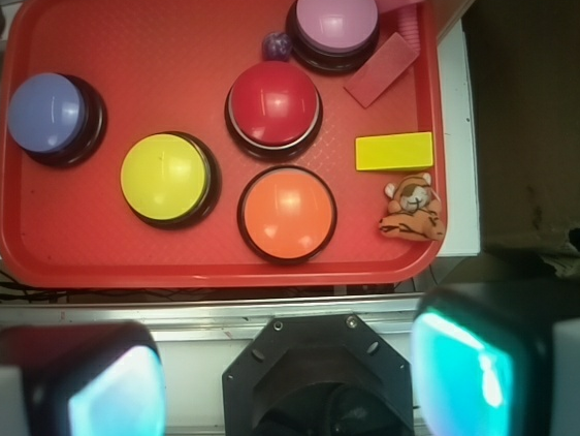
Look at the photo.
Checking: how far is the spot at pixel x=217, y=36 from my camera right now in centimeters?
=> 32.3
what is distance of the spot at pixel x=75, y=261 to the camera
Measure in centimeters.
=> 31.1
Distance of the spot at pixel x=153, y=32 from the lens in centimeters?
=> 32.2
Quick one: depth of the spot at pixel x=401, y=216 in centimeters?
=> 28.8
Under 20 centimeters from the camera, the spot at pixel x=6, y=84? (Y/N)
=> N
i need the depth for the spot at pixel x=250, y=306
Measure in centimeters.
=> 29.7
